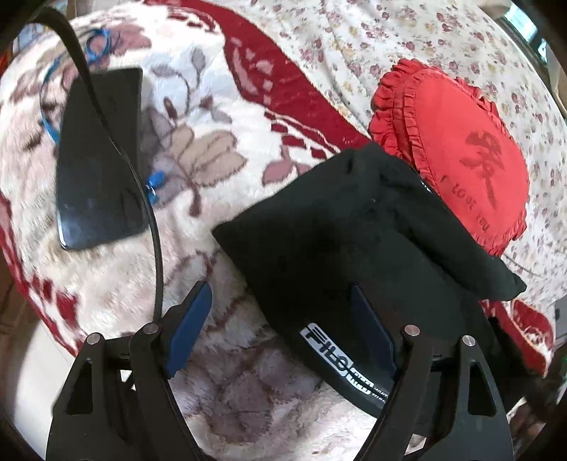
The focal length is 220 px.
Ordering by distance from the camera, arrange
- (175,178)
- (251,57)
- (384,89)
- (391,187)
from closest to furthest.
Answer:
1. (175,178)
2. (391,187)
3. (251,57)
4. (384,89)

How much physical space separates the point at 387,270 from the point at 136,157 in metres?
0.21

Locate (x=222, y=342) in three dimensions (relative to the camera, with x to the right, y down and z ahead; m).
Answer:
(-0.034, 0.065, 0.114)

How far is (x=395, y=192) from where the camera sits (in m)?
0.19

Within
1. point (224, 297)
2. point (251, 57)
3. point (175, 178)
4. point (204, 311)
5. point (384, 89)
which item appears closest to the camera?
point (204, 311)

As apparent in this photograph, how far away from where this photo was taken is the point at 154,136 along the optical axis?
0.555ft

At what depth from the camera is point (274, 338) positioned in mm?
123

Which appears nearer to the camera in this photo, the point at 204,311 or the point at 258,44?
the point at 204,311

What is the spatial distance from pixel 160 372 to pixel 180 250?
3.62 inches

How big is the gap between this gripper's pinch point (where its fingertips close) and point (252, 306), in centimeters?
2.1

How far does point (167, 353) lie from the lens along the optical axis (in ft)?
0.20

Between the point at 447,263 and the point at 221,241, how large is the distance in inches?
7.86

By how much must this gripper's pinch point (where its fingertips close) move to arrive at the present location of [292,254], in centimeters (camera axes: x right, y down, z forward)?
(0.7, -2.0, 0.5)

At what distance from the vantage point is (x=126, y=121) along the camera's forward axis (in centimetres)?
12.7

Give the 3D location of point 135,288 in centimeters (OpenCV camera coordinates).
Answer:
(-9.3, 3.6, 11.3)

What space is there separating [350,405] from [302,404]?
41 millimetres

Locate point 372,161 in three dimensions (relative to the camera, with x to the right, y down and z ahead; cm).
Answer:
(9.5, -7.3, 20.5)

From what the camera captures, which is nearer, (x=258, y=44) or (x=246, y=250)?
(x=246, y=250)

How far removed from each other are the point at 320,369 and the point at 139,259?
0.14 m

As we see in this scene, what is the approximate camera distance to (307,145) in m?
0.23

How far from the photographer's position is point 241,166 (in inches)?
7.13

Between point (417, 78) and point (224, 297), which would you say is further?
point (417, 78)

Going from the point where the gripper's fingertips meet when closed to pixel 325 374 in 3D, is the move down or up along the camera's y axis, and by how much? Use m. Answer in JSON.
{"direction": "down", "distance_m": 0.053}

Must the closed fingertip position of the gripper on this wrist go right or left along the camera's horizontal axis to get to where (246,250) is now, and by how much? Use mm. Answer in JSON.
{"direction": "left", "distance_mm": 21}

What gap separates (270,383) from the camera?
0.357 feet

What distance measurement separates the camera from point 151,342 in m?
0.06

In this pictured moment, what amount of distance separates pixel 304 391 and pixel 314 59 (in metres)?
0.51
